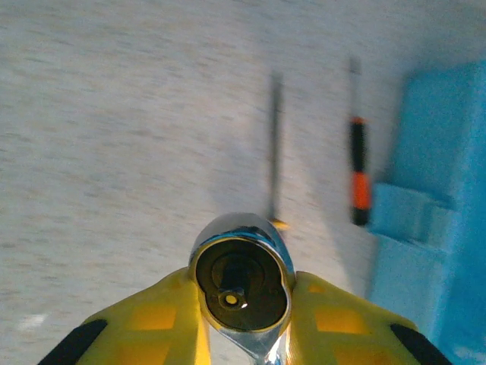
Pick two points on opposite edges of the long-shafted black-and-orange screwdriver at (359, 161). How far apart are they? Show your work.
Actual size ≈ 14.3 cm
Endpoints: (358, 59), (361, 225)
Size in pixels = √((361 − 358)² + (225 − 59)²) = 166 px
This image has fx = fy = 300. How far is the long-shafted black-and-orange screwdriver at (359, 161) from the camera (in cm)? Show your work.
Depth = focal length × actual size / size in pixels = 300 × 14.3 / 166 = 25.8 cm
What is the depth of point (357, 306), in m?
0.069
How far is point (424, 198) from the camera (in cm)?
23.6
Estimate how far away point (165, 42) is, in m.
0.190
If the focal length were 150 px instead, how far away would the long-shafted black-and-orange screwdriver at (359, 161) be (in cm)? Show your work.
Depth = focal length × actual size / size in pixels = 150 × 14.3 / 166 = 12.9 cm
